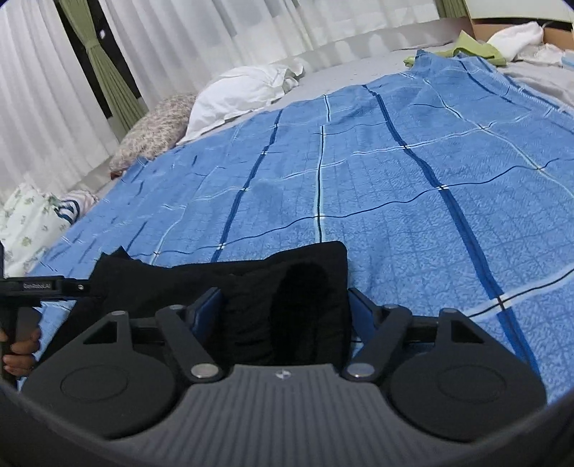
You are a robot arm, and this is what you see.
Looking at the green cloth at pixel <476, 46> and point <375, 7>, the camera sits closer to the green cloth at pixel <476, 46>.
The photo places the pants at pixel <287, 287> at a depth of 14.0cm.
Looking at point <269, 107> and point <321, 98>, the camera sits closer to point <321, 98>.
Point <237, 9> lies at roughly 113.8cm from the camera.
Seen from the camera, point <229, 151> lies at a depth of 49.9cm.
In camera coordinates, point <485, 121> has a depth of 23.5cm.
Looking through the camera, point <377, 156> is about 26.8cm away.
